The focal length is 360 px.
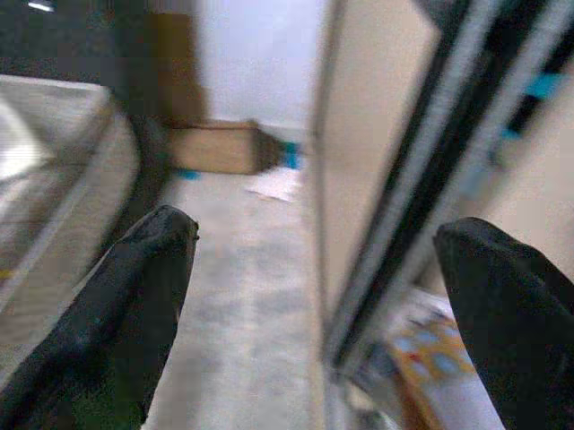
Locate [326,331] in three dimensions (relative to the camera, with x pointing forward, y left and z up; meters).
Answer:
(0.724, -0.082, -0.237)

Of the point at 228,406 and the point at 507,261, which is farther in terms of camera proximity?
the point at 228,406

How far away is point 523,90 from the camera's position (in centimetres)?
28.5

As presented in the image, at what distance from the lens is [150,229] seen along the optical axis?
0.080 m

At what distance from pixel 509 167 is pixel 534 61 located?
21.5cm

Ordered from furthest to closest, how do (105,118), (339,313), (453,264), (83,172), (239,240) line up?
1. (239,240)
2. (105,118)
3. (83,172)
4. (339,313)
5. (453,264)

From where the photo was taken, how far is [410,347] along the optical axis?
0.539 meters

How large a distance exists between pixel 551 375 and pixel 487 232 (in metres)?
0.034

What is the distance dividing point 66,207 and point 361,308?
1.834 ft

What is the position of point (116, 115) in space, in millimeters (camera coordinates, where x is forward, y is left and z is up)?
(860, 398, 227)

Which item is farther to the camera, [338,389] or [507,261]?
[338,389]

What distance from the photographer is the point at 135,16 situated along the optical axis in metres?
0.872

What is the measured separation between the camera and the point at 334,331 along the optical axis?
667mm

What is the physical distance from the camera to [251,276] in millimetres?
1011

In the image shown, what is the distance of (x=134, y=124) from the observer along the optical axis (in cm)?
94.1

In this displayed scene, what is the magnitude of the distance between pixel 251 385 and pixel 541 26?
79.6 cm

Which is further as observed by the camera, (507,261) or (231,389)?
(231,389)

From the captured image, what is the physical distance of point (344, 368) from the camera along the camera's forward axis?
0.691 meters

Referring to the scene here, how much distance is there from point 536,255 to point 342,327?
23.86 inches

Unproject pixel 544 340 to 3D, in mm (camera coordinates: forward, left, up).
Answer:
(63, -45, -22)

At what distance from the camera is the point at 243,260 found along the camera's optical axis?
1.046m

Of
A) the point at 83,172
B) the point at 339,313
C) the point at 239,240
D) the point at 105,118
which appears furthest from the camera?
the point at 239,240

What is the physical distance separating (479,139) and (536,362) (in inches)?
11.82
